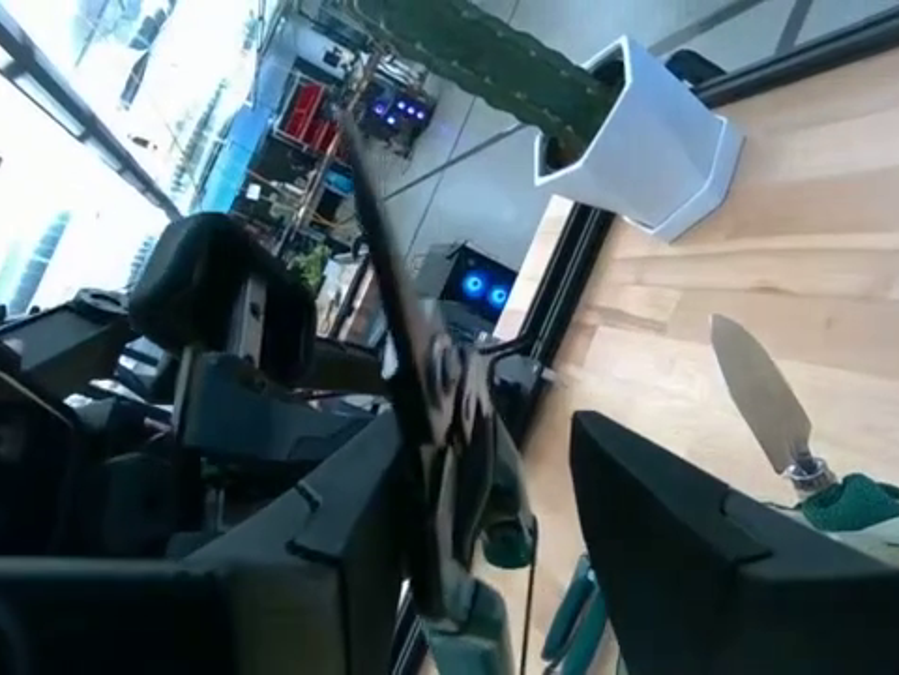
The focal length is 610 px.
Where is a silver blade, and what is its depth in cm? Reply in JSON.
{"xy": [763, 394], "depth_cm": 24.8}
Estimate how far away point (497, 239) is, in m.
3.480
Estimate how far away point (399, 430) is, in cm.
8.3
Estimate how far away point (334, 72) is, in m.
5.442
